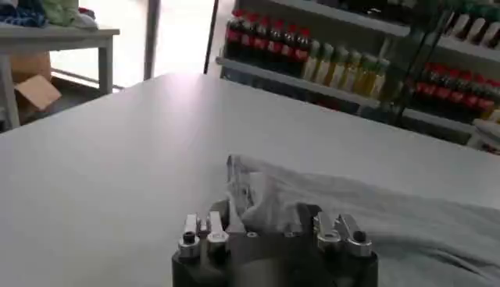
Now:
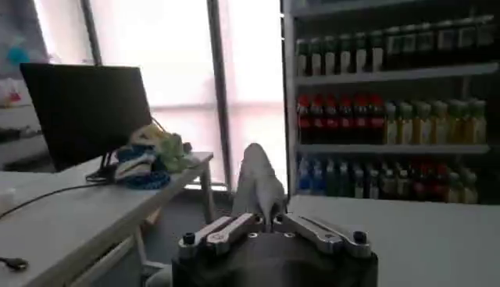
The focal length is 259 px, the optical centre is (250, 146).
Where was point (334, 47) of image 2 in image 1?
out of view
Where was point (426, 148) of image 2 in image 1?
[333, 91]
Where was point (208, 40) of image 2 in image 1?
out of view
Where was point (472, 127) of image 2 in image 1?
[373, 82]
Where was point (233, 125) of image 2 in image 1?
[162, 28]
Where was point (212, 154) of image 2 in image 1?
[119, 29]
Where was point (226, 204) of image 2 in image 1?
hidden
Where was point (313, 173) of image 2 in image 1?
hidden
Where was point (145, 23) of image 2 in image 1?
out of view
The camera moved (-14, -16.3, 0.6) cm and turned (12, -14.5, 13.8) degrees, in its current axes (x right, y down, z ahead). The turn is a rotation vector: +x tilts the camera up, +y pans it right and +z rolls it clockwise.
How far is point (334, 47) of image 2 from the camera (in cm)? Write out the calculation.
Match in image 1: out of view, so can't triangulate
Depth by eye ~ 130.0 cm
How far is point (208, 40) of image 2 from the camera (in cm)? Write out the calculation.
Match in image 1: out of view, so can't triangulate
Depth by eye ~ 207.7 cm
